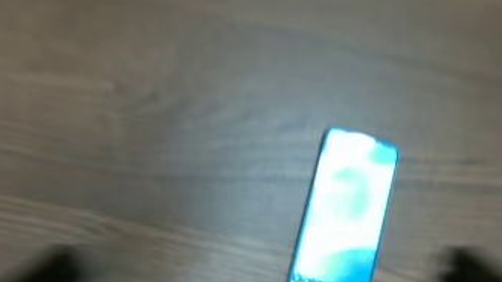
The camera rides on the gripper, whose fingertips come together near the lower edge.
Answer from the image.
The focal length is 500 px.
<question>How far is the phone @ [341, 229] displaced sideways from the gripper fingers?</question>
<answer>right: 0.082 metres</answer>
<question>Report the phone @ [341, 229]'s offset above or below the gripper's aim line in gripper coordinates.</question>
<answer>down: 0.244 metres</answer>
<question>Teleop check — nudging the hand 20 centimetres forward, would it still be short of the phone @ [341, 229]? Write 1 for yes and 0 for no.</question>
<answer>1</answer>
